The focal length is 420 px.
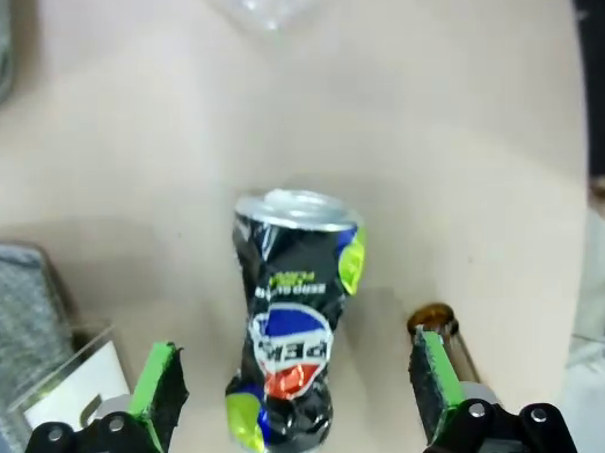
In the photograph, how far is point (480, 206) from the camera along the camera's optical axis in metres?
0.22

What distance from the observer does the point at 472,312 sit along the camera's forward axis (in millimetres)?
238

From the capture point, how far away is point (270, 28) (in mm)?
188

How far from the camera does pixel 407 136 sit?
8.22 inches

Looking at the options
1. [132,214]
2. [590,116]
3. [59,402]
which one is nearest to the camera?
[59,402]

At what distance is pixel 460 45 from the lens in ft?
0.66

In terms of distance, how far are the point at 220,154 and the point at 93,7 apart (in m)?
0.10

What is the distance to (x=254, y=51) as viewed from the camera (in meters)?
0.19

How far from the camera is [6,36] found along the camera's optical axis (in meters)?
0.15

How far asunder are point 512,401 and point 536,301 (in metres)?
0.08

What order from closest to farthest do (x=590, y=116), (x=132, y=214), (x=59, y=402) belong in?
(x=59, y=402), (x=132, y=214), (x=590, y=116)

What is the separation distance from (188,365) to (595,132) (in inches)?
11.52

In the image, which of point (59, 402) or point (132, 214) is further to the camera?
point (132, 214)

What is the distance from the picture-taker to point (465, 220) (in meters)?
0.22

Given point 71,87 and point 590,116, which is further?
point 590,116

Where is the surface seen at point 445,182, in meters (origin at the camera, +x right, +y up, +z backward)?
(0.077, 0.024, -0.217)

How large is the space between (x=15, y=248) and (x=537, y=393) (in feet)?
1.17

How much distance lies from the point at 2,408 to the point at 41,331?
4.8 cm

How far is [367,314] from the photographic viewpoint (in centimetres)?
22.9

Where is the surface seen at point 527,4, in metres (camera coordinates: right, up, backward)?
(0.134, 0.132, -0.200)

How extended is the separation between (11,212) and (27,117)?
0.171 ft

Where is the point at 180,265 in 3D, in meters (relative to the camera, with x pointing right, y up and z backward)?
(-0.063, -0.020, -0.209)

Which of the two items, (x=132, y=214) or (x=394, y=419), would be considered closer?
(x=132, y=214)
